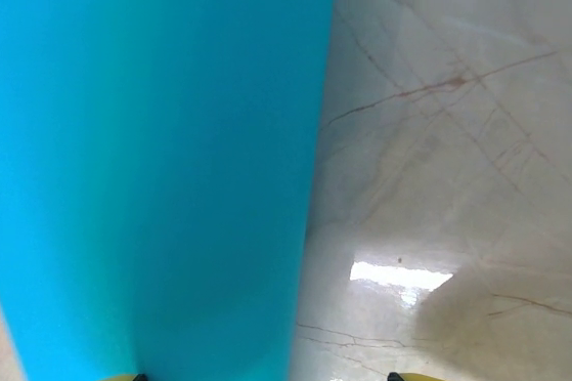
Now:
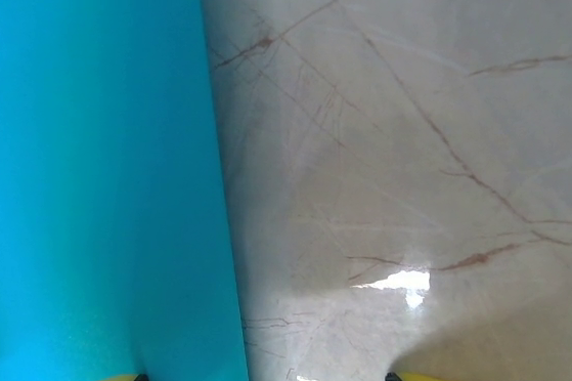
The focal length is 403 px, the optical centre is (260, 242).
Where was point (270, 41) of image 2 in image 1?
[464, 81]
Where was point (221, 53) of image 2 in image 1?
[401, 85]
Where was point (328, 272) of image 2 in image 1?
[466, 306]
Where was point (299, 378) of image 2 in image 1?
out of view
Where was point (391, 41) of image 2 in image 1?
out of view
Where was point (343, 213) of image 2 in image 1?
[500, 253]
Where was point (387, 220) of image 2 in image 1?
[550, 267]
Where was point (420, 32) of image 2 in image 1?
out of view
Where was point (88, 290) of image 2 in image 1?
[216, 299]
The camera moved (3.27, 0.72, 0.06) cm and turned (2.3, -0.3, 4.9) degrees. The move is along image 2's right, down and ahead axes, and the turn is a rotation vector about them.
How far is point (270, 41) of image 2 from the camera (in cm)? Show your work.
Match in image 1: (464, 81)
Lens distortion: small
Without the rotation = (464, 81) rotated by (-2.3, 0.3, -4.9) degrees = (450, 82)
Disparity in x = 450 - 270 = 180 px
Pixels from centre = 450 - 260 = 190 px
Depth = (focal length * move right - pixels from centre * move ahead) / disparity = (403 * 3.27 - 190 * 0.06) / 180 = (1317.81 - 11.4) / 180 = 1306.41 / 180 = 7.3 cm
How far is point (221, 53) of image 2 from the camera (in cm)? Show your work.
Match in image 1: (401, 85)
Lens distortion: small
Without the rotation = (401, 85) rotated by (-2.3, 0.3, -4.9) degrees = (388, 92)
Disparity in x = 388 - 221 = 167 px
Pixels from centre = 388 - 260 = 128 px
Depth = (focal length * move right - pixels from centre * move ahead) / disparity = (403 * 3.27 - 128 * 0.06) / 167 = (1317.81 - 7.68) / 167 = 1310.13 / 167 = 7.8 cm
